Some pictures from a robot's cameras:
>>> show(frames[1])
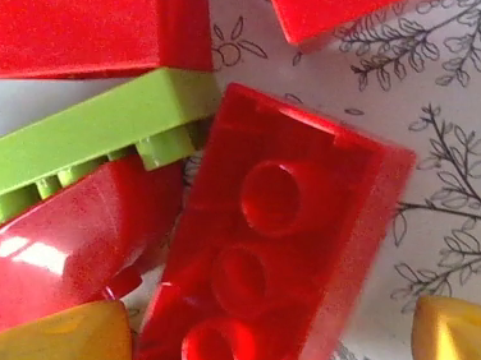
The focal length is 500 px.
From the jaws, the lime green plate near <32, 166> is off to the left as seen in the photo.
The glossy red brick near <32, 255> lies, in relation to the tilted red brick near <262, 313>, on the left side of it in the image.
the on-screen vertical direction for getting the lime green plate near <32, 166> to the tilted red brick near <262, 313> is down
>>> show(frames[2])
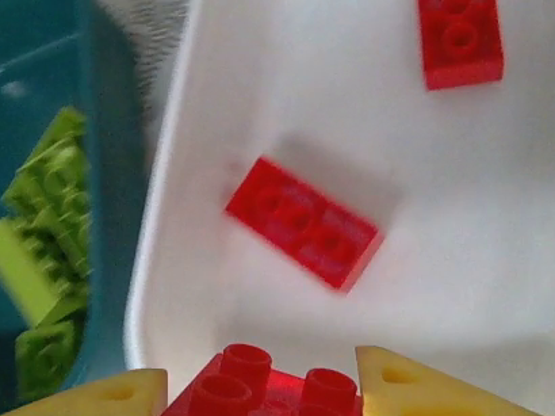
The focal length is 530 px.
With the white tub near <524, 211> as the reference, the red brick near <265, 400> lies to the left in the picture.
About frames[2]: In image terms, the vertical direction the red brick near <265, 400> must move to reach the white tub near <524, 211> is up.
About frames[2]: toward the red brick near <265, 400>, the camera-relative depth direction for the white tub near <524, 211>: closer
